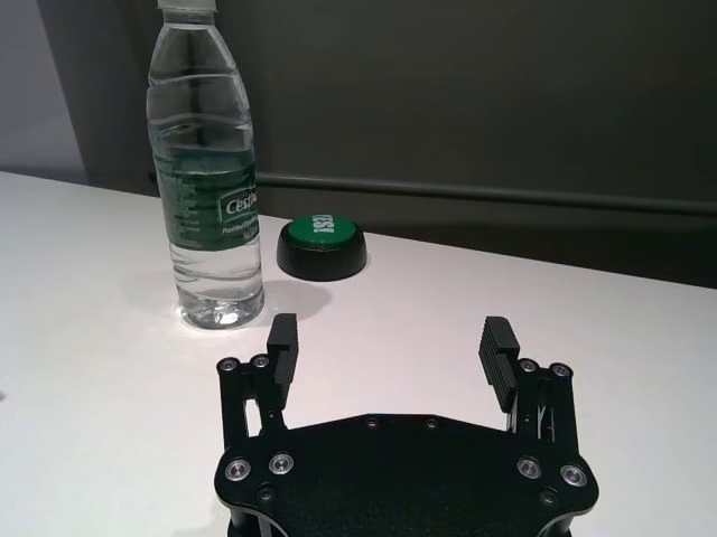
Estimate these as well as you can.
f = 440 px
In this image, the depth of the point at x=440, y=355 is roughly 12.4 in.
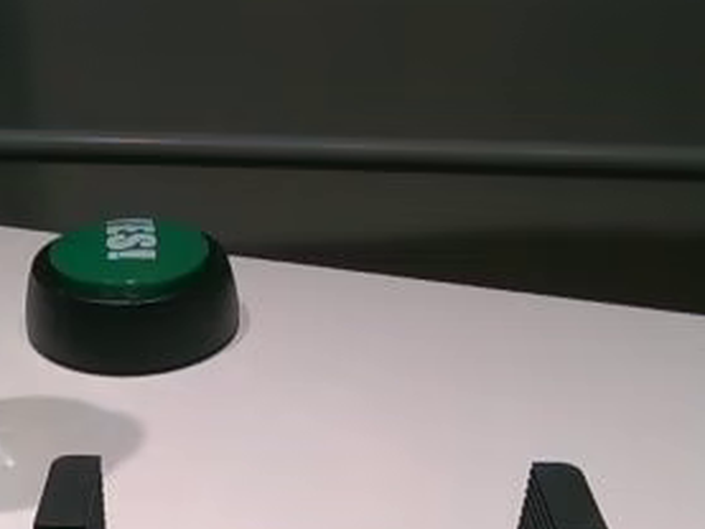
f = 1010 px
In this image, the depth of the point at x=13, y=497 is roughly 11.9 in.
